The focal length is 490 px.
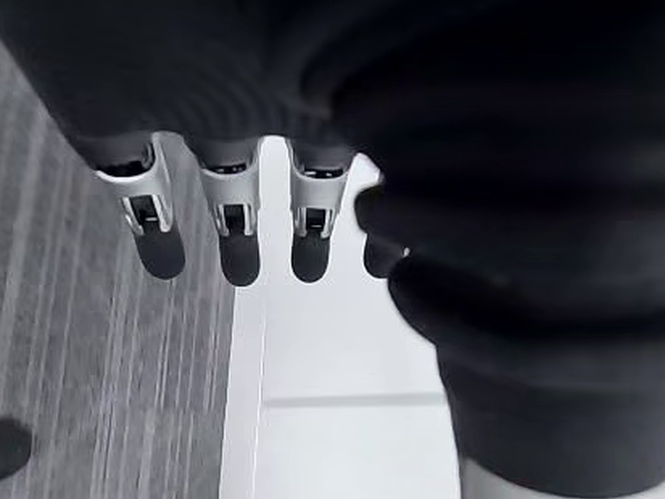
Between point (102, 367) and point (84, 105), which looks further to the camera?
point (102, 367)

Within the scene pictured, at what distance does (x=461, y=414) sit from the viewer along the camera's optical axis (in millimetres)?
69

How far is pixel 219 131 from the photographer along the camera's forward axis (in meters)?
0.080

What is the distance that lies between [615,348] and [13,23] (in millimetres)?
81

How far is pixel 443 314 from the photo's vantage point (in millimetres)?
64

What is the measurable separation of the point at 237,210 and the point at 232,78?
100mm

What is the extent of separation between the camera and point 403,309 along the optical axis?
72mm

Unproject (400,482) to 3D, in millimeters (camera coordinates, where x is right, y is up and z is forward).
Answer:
(63, -213, 426)

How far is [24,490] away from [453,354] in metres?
0.536

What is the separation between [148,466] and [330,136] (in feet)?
1.735

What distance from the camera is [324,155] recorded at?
0.139m

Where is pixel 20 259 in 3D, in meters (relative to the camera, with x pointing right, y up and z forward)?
(-0.295, -0.010, 0.468)

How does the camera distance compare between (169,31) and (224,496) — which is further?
(224,496)

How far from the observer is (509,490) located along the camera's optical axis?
0.064 m

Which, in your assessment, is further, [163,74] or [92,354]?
[92,354]

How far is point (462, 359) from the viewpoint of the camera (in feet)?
0.204

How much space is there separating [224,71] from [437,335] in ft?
0.148

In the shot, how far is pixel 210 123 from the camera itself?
0.078 m

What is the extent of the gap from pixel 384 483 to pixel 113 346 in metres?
0.308

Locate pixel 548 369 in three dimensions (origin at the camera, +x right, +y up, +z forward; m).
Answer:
(0.025, -0.013, 0.054)

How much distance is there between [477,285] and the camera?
60mm

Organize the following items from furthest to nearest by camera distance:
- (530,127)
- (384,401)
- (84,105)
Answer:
(384,401)
(84,105)
(530,127)

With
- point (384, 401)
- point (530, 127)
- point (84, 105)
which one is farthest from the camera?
point (384, 401)
